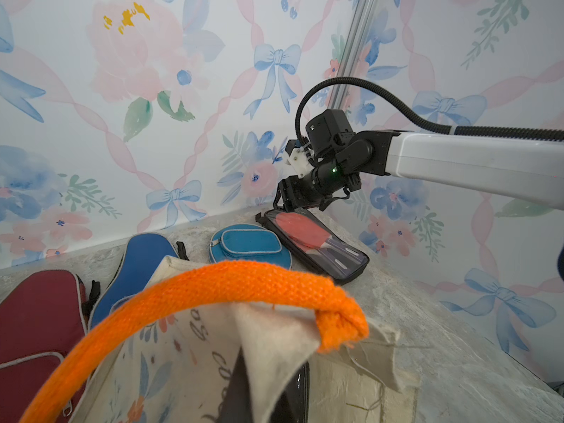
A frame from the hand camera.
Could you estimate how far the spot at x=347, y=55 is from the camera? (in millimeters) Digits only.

708

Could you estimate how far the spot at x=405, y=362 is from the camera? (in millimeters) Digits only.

458

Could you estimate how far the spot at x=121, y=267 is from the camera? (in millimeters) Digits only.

417

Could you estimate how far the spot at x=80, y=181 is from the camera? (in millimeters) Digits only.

429

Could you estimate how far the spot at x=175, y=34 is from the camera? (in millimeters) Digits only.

426

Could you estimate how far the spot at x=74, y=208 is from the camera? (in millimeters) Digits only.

441

